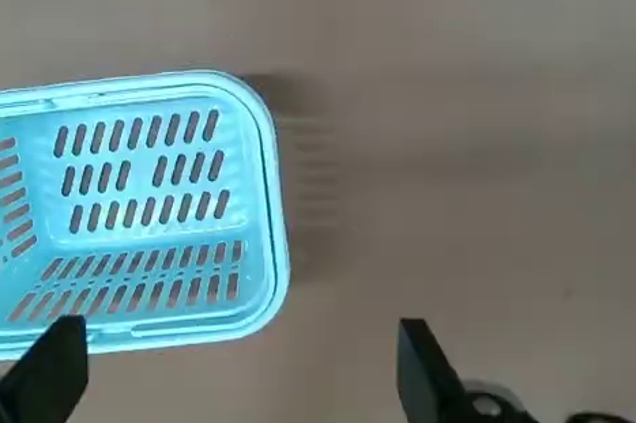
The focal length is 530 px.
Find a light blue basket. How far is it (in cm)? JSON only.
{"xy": [115, 201], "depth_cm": 62.4}
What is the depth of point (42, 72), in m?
0.594
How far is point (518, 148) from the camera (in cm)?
61.0
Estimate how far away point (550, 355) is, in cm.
66.8
